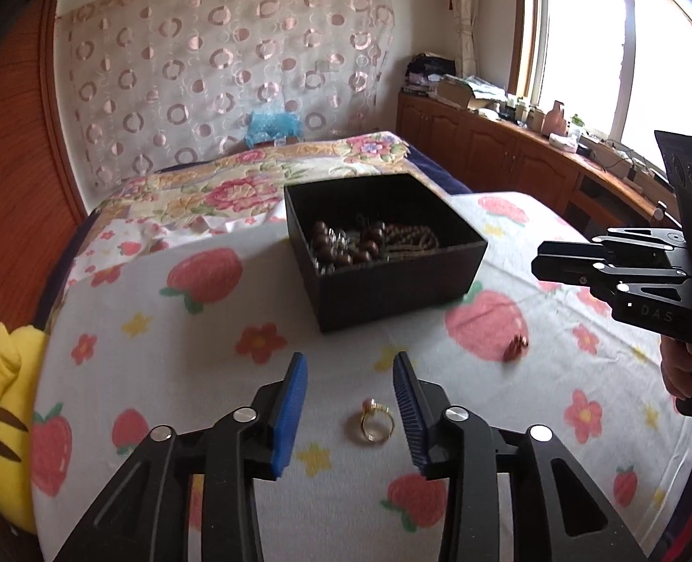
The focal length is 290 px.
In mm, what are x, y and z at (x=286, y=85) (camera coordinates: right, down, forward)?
(-411, -1339, 1602)

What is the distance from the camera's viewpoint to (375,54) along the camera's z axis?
1581 mm

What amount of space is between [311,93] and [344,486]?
6.972ft

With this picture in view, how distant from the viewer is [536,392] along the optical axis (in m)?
0.161

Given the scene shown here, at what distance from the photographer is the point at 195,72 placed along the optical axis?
4.175 ft

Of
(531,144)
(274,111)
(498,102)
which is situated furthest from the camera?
(274,111)

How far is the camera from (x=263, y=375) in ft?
0.569

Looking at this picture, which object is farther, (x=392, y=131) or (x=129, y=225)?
(x=392, y=131)

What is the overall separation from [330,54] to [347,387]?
6.900 ft

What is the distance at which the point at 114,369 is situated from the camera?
162 millimetres

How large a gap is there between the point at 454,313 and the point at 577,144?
4.866 ft

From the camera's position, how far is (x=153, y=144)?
1455 mm

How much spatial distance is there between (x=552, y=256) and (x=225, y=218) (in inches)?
32.99

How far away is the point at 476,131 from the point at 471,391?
167.4cm

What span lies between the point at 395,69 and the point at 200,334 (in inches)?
90.48

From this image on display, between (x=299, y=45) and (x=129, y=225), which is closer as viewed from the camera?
(x=129, y=225)

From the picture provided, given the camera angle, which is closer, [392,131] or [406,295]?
[406,295]

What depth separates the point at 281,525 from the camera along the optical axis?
106 mm

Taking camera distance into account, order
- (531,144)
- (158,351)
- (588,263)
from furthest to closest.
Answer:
(531,144), (158,351), (588,263)

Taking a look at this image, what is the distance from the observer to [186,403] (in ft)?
0.504

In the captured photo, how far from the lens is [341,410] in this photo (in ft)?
0.520

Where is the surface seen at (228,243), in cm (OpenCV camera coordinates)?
(-12.1, -3.9, 27.5)

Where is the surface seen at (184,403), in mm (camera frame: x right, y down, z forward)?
(-106, 78, 153)
